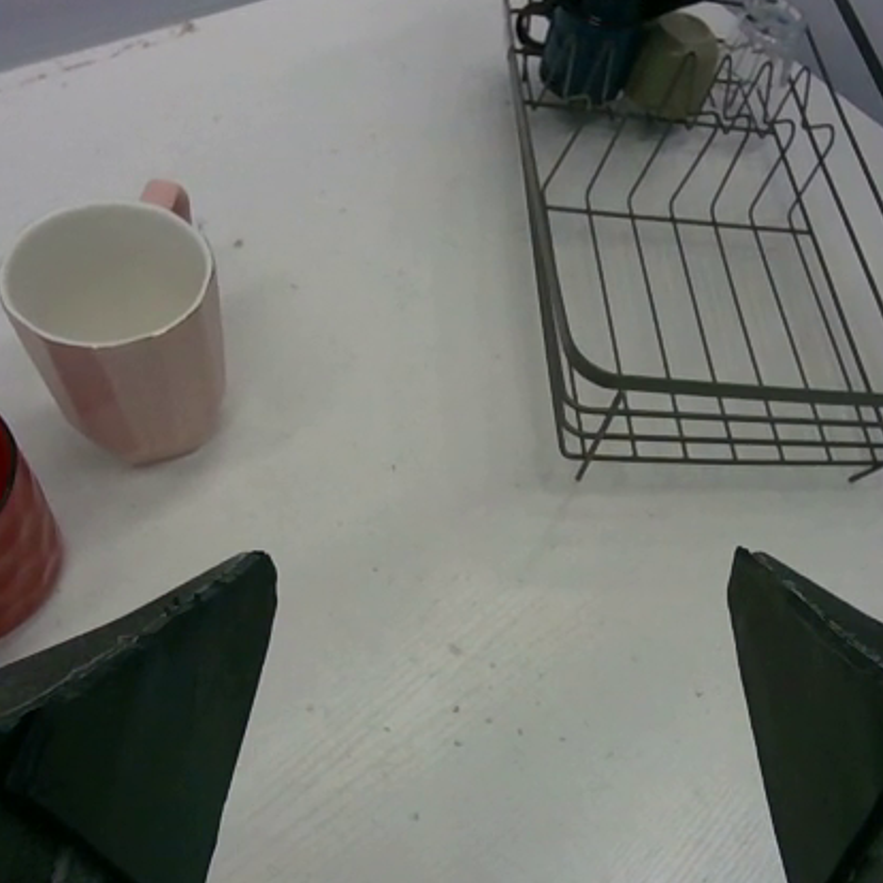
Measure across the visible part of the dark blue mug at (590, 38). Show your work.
True size ≈ 8.4 cm
Edge pixels: (541, 70), (641, 6)
Apparent size = √((641 − 541)² + (70 − 6)²) = 119 px
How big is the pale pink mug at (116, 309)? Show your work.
True size ≈ 12.0 cm
Edge pixels: (83, 206), (165, 457)
Apparent size = √((165 − 83)² + (457 − 206)²) = 264 px
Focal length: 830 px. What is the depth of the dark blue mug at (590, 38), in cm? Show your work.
Distance = focal length × true size ÷ apparent size = 830 × 8.4 ÷ 119 = 58.6 cm
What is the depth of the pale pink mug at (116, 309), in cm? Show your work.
Distance = focal length × true size ÷ apparent size = 830 × 12.0 ÷ 264 = 37.7 cm
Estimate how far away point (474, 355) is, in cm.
49.9
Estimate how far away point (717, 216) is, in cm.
60.7
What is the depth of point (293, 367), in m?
0.469
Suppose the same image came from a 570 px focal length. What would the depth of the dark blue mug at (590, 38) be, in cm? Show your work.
Distance = focal length × true size ÷ apparent size = 570 × 8.4 ÷ 119 = 40.2 cm
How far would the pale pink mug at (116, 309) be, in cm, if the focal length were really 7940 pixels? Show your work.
Distance = focal length × true size ÷ apparent size = 7940 × 12.0 ÷ 264 = 360.9 cm
